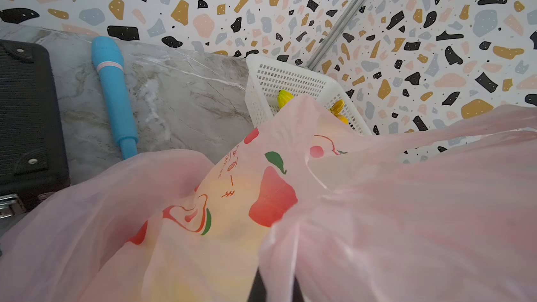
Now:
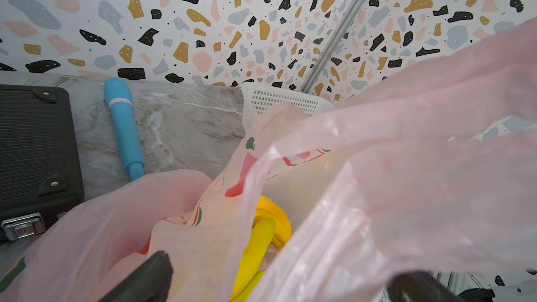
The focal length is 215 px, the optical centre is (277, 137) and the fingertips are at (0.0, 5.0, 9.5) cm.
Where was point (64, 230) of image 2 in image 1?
[46, 222]
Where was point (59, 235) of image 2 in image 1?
[40, 227]
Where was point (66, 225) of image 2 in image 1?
[48, 215]
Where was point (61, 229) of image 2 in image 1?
[41, 219]
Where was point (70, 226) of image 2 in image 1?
[53, 217]
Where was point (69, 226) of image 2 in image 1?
[51, 217]
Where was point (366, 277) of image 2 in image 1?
out of view
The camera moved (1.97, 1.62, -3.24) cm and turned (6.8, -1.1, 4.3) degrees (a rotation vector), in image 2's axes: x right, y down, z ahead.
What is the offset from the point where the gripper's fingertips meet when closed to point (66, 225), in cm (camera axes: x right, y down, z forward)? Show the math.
Match in image 1: (48, 215)
Lens distortion: small
Without the rotation = (48, 215) rotated by (-6.8, 1.1, -4.3) degrees = (52, 261)
Shift in y = 261 − 225 = 36 px
Pixels from centre = 261 − 137 = 124 px
Depth = (focal length × move down − pixels from centre × move ahead) / shift = (215 × 1.62 − 124 × (-3.24)) / 36 = (348.3 − (-401.76)) / 36 = 750.06 / 36 = 20.8 cm
Right of the camera ≈ -20.5 cm
Down from the camera ≈ 7.9 cm
Offset = (right, down, depth) − fingertips = (-20.5, 7.9, 20.8) − (0.0, 5.0, 9.5) = (-20.5, 2.9, 11.3) cm
Between the fingers? no
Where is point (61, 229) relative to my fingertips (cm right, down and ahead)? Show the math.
Match in image 1: (41, 219)
Lens distortion: small
Without the rotation = (41, 219) rotated by (-6.8, 1.1, -4.3) degrees = (44, 266)
Shift in y = 266 − 229 = 37 px
Pixels from centre = 266 − 137 = 129 px
Depth = (focal length × move down − pixels from centre × move ahead) / shift = (215 × 1.62 − 129 × (-3.24)) / 37 = (348.3 − (-417.96)) / 37 = 766.26 / 37 = 20.7 cm
Right of the camera ≈ -20.9 cm
Down from the camera ≈ 8.2 cm
Offset = (right, down, depth) − fingertips = (-20.9, 8.2, 20.7) − (0.0, 5.0, 9.5) = (-20.9, 3.2, 11.2) cm
Between the fingers? no
